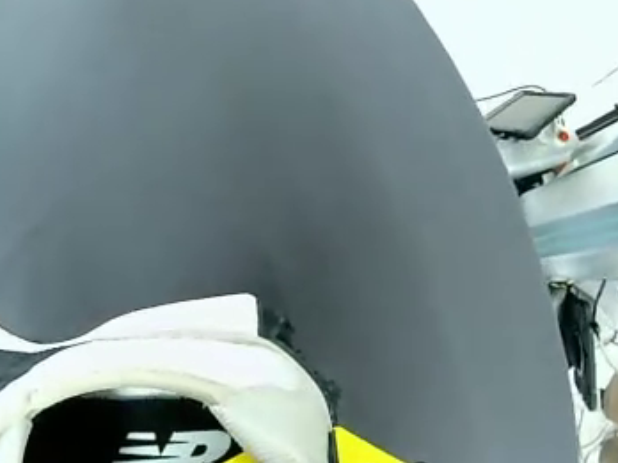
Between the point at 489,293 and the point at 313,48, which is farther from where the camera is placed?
the point at 313,48

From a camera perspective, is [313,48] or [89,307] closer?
[89,307]

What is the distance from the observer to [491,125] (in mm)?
824

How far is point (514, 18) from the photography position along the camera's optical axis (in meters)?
1.110

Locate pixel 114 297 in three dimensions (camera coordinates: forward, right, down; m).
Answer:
(0.329, -0.191, 0.059)

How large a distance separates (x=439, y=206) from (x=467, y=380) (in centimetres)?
18.2

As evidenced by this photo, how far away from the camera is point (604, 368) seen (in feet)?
3.623

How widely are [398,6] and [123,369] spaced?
487 mm

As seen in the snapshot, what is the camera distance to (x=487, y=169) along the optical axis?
0.378m

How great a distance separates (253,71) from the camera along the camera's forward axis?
1.237 feet

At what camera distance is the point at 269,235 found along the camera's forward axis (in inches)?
13.74

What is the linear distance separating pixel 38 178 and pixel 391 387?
444 mm

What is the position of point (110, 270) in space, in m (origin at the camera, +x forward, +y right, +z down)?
(0.333, -0.195, 0.033)

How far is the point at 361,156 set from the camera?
36.8cm

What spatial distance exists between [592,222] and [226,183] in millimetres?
608

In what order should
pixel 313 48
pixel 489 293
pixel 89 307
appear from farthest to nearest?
pixel 313 48 > pixel 489 293 > pixel 89 307

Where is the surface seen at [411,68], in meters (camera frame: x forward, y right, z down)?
(0.392, 0.114, -0.191)

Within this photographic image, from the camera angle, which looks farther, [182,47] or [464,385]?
[182,47]

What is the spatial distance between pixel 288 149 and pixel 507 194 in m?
0.240

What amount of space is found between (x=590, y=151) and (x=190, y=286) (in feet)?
2.444

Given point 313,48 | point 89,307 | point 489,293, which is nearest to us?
point 89,307

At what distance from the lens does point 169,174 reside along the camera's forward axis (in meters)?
0.352

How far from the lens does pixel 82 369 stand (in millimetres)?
82
